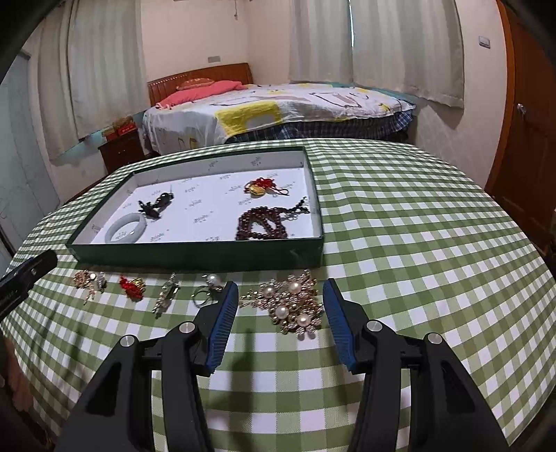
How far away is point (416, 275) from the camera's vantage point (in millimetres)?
160

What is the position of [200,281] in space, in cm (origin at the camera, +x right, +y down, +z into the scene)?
(-7.1, 4.3, 17.7)

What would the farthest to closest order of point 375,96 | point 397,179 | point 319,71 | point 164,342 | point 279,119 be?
1. point 319,71
2. point 375,96
3. point 279,119
4. point 397,179
5. point 164,342

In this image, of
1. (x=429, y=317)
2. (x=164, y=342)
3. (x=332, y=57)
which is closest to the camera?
(x=164, y=342)

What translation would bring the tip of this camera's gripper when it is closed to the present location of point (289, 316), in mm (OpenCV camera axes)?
(5, 22, 12)

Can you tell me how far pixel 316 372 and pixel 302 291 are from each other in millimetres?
58

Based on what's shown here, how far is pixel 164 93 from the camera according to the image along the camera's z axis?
5.867 ft

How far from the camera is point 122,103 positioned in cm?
149.9

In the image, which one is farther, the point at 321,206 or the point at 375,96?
the point at 375,96

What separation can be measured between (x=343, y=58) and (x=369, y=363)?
200.0 cm

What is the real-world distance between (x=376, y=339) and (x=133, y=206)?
1.209ft

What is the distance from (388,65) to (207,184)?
5.364ft

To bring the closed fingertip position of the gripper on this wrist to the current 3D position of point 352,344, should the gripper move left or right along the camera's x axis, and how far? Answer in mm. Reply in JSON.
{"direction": "right", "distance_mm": 26}

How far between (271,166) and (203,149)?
310mm

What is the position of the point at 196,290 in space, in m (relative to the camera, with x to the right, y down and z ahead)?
(-0.072, 0.050, 0.169)

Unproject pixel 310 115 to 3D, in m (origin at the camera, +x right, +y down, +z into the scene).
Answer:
(0.113, -0.440, 0.709)

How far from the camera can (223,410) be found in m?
0.10

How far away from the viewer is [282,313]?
0.464 ft

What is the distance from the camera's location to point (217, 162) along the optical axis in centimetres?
33.0

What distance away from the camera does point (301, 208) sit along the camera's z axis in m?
0.23

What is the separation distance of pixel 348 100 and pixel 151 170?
1.01m

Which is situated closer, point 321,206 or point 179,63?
point 321,206

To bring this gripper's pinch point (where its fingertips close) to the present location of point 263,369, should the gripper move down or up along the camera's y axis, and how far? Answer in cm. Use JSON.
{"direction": "down", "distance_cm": 5.2}

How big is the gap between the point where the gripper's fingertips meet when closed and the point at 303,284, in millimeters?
25

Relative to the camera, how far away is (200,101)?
1.51m

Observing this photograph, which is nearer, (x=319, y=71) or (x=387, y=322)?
(x=387, y=322)

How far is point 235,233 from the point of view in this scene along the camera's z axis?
22.1 cm
